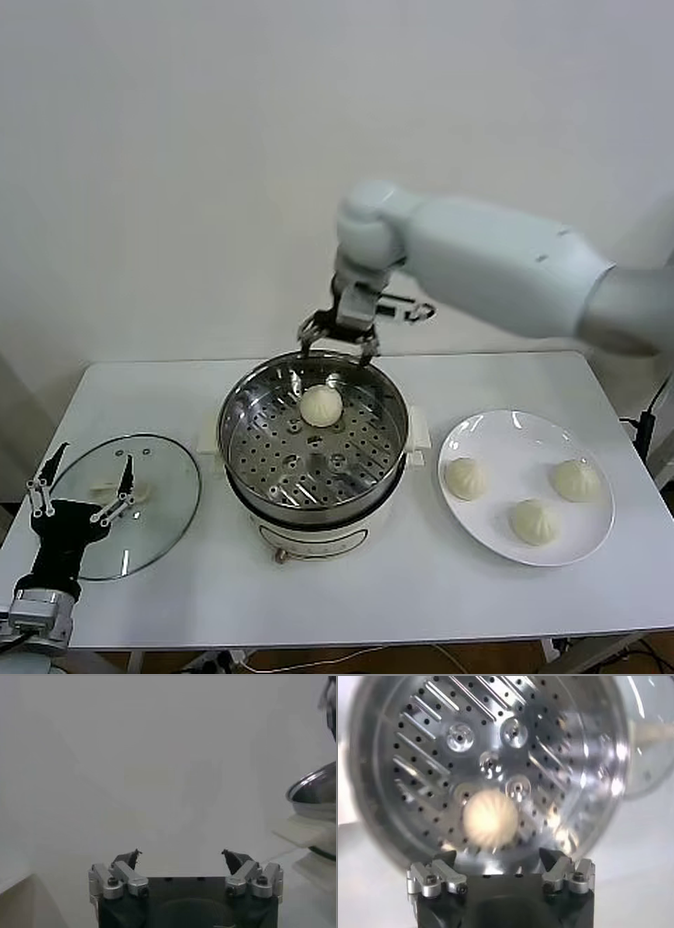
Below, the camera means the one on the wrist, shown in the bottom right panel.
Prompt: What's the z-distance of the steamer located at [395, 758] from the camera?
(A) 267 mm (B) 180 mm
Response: A

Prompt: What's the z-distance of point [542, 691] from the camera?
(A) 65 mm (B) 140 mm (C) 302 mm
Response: C

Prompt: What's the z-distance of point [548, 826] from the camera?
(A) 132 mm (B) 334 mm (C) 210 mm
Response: B

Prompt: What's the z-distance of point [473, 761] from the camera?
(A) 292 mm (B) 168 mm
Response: A

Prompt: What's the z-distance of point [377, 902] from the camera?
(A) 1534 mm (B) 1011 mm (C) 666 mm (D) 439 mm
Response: D

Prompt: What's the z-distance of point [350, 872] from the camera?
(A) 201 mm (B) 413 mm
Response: B

